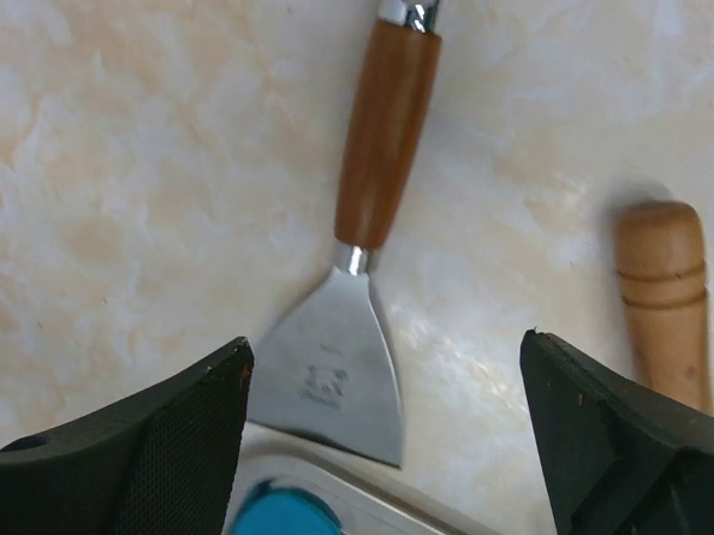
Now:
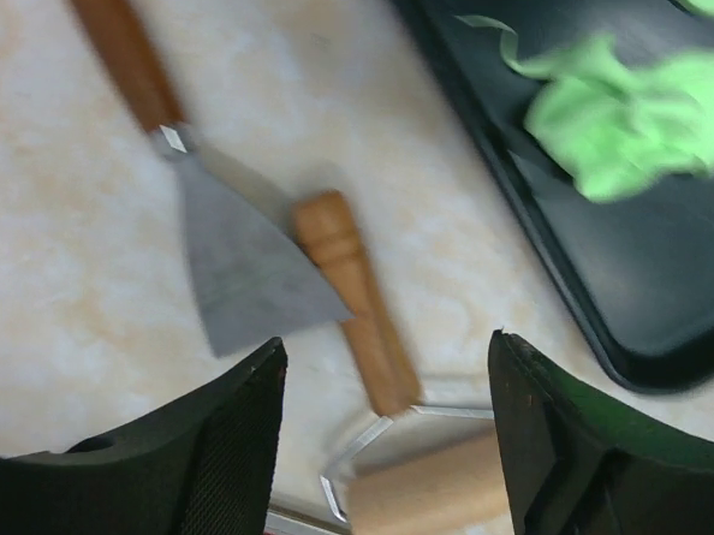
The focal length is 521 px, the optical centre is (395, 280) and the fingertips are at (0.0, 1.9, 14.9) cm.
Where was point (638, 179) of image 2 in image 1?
out of view
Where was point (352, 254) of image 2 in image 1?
[694, 297]
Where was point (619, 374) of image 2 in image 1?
out of view
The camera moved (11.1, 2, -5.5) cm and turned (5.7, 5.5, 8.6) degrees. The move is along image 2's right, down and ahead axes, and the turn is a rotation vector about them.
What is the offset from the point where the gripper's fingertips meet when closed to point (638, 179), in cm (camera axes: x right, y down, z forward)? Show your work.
In image 1: out of view, so can't triangulate
Depth: about 23.0 cm
Right of the camera = (x - centre x) * depth / focal length = (638 - 395) * 23.0 / 521 = 10.7 cm
Down from the camera = (y - centre y) * depth / focal length = (179 - 280) * 23.0 / 521 = -4.5 cm
From the fingertips = (right, down, depth) - fingertips = (10.7, -4.5, 23.0) - (0.0, 1.9, 14.9) = (10.7, -6.4, 8.1) cm
Between the fingers? no
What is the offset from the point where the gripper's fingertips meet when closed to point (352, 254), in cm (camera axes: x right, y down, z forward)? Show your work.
In image 1: (694, 297)
Lens distortion: small
With the camera's turn undone = (694, 297) rotated by (-5.7, -5.5, -8.6) degrees = (635, 308)
Disparity in x = 635 - 352 = 283 px
Pixels from centre = 635 - 395 = 240 px
Depth = (focal length * move right - pixels from centre * move ahead) / disparity = (521 * 11.1 - 240 * (-5.5)) / 283 = (5783.1 - (-1320)) / 283 = 7103.1 / 283 = 25.1 cm
Right of the camera = (x - centre x) * depth / focal length = (352 - 395) * 25.1 / 521 = -2.1 cm
Down from the camera = (y - centre y) * depth / focal length = (254 - 280) * 25.1 / 521 = -1.3 cm
From the fingertips = (right, down, depth) - fingertips = (-2.1, -1.3, 25.1) - (0.0, 1.9, 14.9) = (-2.1, -3.2, 10.2) cm
Between the fingers? no
